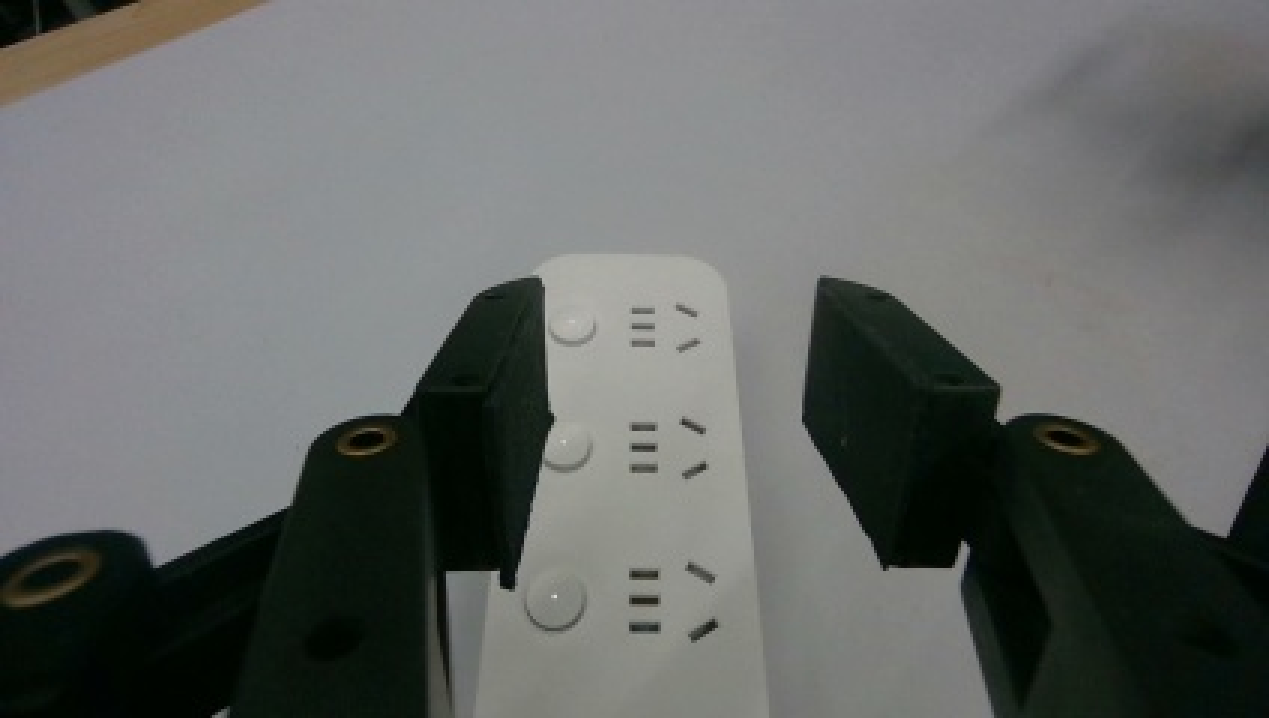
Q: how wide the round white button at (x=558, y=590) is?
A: 1.5 cm
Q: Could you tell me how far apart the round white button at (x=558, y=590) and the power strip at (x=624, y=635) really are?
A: 1.9 cm
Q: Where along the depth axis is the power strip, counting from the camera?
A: 15.6 cm
